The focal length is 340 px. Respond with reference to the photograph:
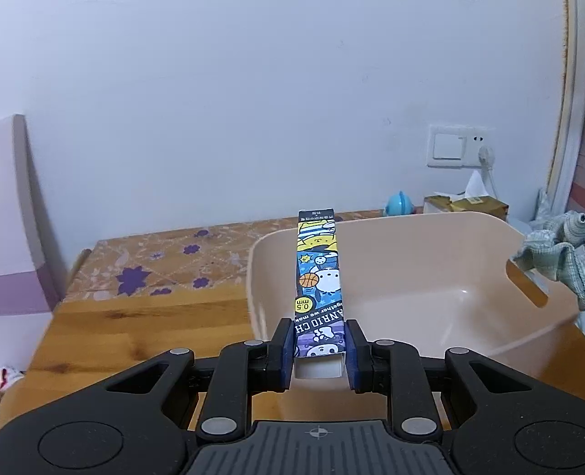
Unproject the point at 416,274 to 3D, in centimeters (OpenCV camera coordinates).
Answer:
(15.4, 4.6, 40.3)

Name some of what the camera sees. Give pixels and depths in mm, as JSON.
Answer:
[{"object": "long cartoon-printed pen box", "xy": [319, 267], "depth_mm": 169}, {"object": "flower-patterned mat", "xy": [161, 262], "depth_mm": 536}, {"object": "cloth", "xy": [566, 258], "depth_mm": 166}, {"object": "beige plastic basin", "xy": [416, 267], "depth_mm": 398}, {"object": "wooden table", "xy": [138, 326], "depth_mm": 402}]

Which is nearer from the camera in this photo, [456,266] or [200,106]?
[456,266]

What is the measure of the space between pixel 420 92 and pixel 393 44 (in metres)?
0.11

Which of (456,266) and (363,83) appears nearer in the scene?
(456,266)

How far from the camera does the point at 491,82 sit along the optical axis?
56.6 centimetres

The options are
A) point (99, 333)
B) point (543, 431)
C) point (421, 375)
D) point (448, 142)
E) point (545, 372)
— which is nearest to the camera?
point (543, 431)

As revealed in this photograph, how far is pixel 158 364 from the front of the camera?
0.09 metres

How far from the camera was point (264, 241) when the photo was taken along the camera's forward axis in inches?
13.48

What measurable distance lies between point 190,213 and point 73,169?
257 mm

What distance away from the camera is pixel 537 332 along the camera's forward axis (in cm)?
19.4

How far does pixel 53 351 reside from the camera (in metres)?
0.35

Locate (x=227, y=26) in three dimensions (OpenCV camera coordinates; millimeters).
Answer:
(-114, -347, 475)

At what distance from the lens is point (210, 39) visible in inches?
18.99

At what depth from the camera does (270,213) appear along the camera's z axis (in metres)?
0.65

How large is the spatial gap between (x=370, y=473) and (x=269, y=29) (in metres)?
0.59

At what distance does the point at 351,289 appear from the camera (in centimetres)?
39.7

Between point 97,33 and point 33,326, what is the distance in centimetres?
58.2
